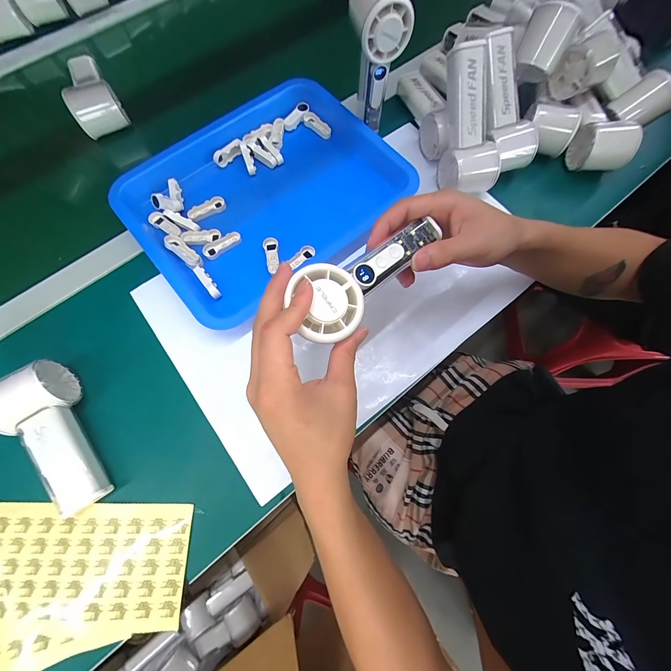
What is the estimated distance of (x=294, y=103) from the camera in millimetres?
440

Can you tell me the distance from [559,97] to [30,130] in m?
0.96

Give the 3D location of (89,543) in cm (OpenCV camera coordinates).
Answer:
(-23.9, 20.2, 28.4)

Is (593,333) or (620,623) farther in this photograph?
(593,333)

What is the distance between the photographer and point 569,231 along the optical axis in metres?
0.29

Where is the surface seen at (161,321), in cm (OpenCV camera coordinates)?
(-20.8, -1.7, 35.0)

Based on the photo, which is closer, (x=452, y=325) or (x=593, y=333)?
(x=452, y=325)

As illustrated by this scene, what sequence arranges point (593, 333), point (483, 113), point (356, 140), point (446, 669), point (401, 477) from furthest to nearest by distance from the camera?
1. point (593, 333)
2. point (401, 477)
3. point (356, 140)
4. point (483, 113)
5. point (446, 669)

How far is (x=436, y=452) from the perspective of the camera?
1.509 ft

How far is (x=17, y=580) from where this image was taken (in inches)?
10.80

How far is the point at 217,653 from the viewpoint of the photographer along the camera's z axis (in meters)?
0.60

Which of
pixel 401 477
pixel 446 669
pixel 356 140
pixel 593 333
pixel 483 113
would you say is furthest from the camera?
pixel 593 333

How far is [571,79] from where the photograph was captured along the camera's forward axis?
0.39 meters

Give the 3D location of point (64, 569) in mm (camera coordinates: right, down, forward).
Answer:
(-257, 222, 276)

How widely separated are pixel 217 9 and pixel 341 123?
560 millimetres

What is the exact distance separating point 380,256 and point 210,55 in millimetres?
865

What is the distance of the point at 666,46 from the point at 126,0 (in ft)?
3.19

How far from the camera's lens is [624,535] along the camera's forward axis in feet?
1.04

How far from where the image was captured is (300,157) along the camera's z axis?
0.43 metres

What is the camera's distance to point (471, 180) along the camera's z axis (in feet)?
1.24

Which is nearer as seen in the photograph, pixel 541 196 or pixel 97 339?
pixel 97 339

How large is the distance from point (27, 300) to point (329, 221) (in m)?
0.42

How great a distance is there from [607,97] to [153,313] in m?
0.74
